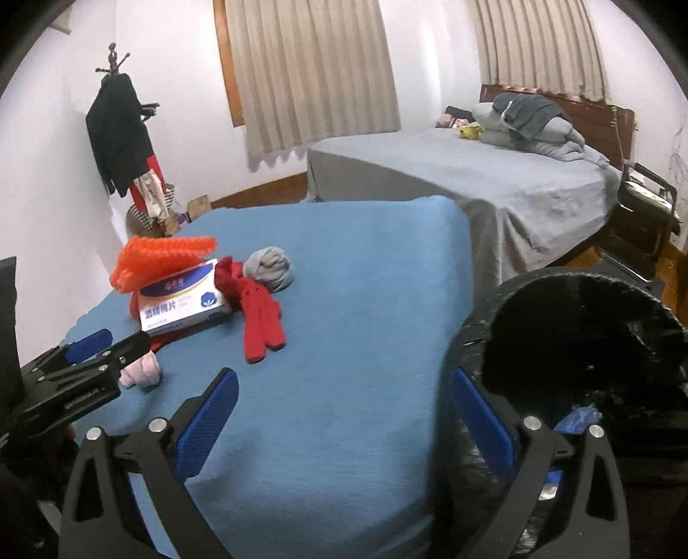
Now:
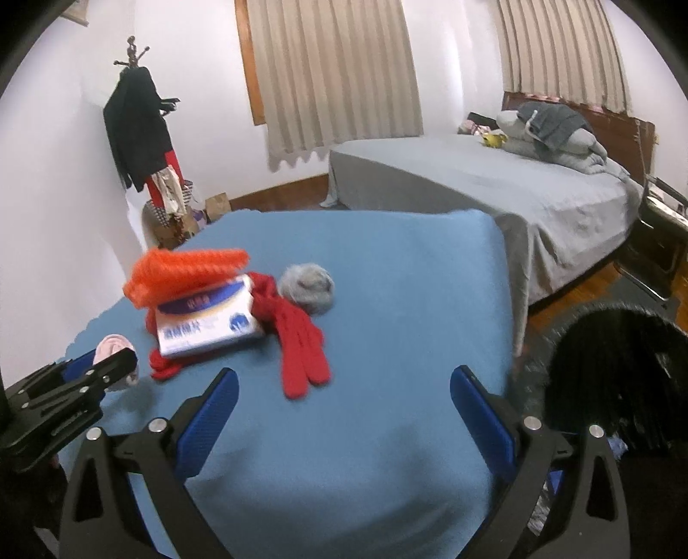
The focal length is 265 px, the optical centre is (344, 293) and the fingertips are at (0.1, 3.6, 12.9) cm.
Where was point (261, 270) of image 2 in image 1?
[228, 255]
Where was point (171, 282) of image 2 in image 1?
[151, 266]
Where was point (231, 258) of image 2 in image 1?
[202, 244]
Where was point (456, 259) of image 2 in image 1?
[411, 239]
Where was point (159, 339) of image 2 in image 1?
[141, 319]
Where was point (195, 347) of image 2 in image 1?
[172, 324]
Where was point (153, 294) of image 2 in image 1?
[135, 278]
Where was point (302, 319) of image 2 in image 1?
[263, 294]
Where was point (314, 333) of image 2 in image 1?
[273, 306]
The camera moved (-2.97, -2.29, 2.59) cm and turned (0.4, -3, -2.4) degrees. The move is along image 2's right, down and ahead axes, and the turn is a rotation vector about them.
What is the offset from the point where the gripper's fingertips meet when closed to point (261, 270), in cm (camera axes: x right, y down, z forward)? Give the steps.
Match in image 1: (228, 255)
Lens distortion: too large to triangulate
Depth by eye ≈ 34.8 cm
Right of the camera ≈ -11.4 cm
Down from the camera ≈ -3.1 cm
Offset = (right, down, depth) - fingertips = (-11.4, -3.1, 34.8) - (0.1, 3.6, 12.9) = (-11.5, -6.7, 21.9) cm
Is that point where the fingertips would close? no
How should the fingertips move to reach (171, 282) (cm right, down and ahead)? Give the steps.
Match in image 1: (151, 266)
Lens distortion: too large to triangulate
Depth by eye ≈ 17.6 cm
Right of the camera ≈ -13.6 cm
Down from the camera ≈ -0.9 cm
Offset = (right, down, depth) - fingertips = (-13.6, -0.9, 17.6) - (0.1, 3.6, 12.9) = (-13.7, -4.5, 4.7) cm
Is that point where the fingertips would close? no
